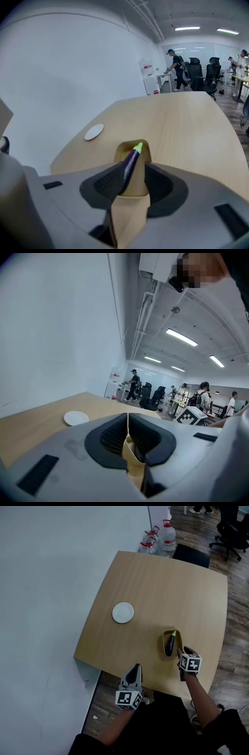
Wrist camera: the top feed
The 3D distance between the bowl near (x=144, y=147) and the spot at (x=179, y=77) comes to 121 inches.
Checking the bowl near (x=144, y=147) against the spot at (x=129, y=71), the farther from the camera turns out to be the spot at (x=129, y=71).
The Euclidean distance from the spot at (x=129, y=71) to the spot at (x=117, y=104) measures 31 inches.
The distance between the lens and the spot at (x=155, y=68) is 83 inches.
